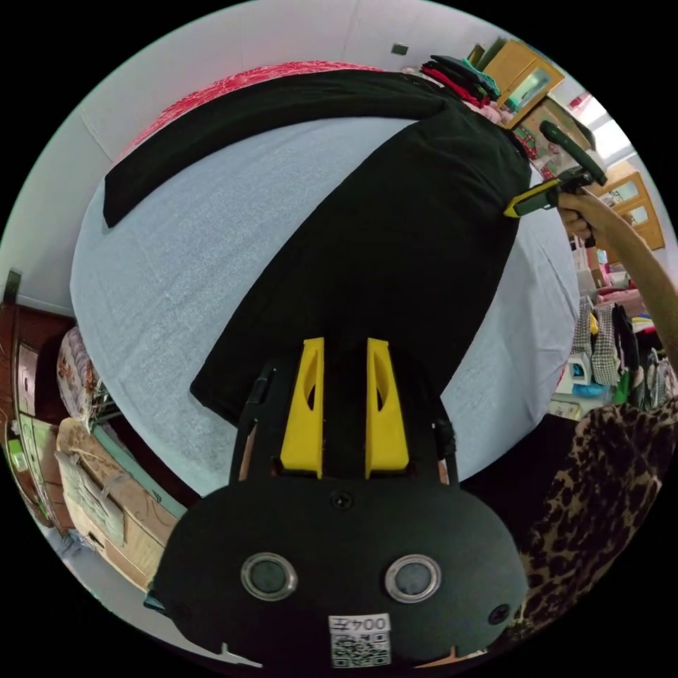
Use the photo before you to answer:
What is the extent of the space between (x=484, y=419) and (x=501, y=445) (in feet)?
0.24

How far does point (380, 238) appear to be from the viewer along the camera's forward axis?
0.20m

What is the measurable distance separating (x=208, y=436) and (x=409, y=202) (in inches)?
13.87

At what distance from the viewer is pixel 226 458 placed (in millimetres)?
168

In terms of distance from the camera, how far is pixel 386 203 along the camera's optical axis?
0.653 ft

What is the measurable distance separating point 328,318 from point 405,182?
21.5 cm

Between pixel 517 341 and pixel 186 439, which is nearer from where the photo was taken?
pixel 186 439

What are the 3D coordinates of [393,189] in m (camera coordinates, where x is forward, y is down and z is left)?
(0.201, -0.195, -0.066)

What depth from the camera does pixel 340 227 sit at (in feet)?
0.62

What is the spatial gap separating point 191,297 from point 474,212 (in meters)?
0.38

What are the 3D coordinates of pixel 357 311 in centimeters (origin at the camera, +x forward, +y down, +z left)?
(18.7, -3.2, -1.6)

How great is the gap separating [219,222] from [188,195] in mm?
90

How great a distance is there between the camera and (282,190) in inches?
7.52

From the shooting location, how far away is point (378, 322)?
0.19 meters

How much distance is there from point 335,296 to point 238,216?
0.15m

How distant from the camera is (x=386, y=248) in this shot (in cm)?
19.5

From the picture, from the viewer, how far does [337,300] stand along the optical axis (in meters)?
0.19

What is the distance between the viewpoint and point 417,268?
0.20 meters

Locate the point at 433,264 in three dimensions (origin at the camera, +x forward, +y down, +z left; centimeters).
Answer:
(20.0, -9.0, -10.5)

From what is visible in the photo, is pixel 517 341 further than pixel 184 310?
Yes
